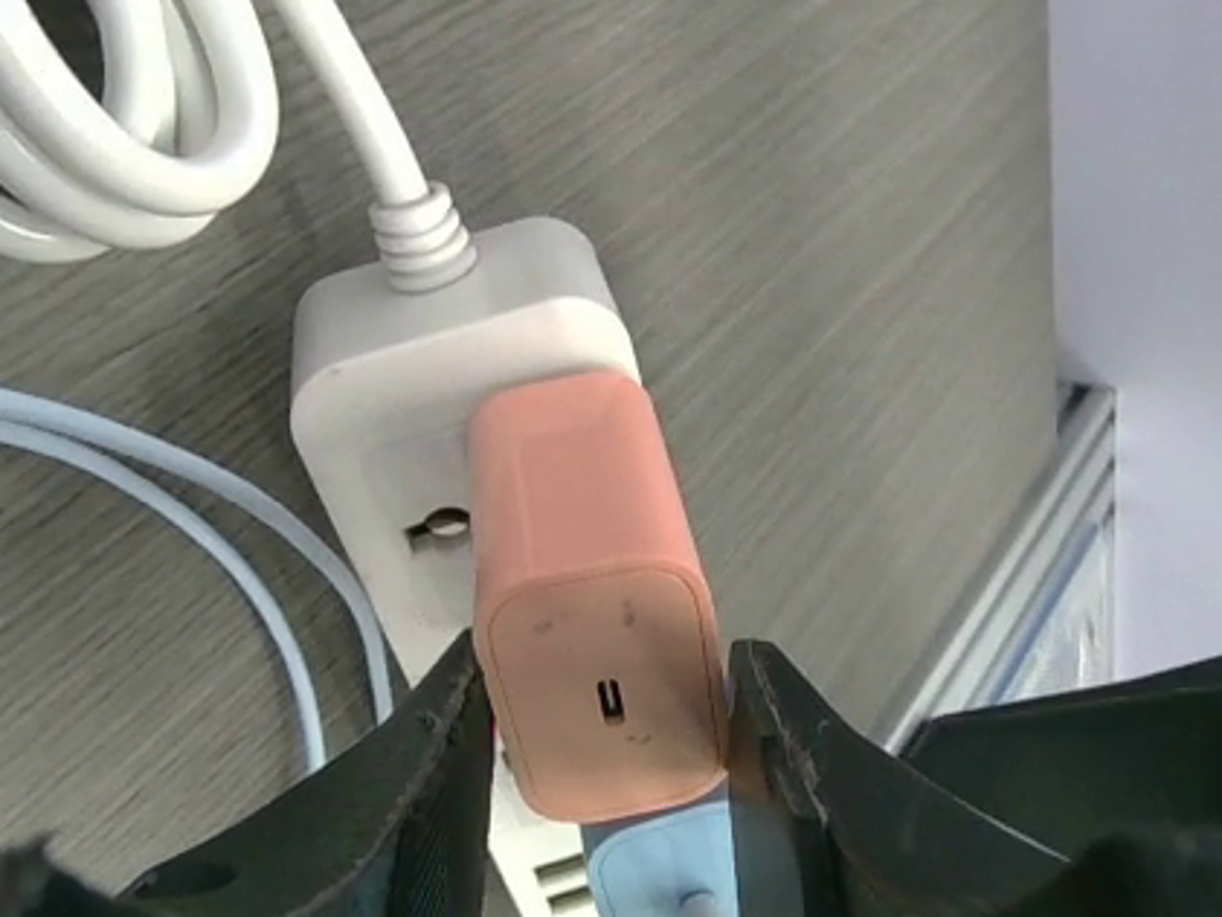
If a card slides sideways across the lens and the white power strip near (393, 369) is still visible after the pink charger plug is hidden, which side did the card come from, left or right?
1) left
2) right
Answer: 2
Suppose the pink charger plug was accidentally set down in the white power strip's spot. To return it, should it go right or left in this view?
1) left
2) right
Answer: 2
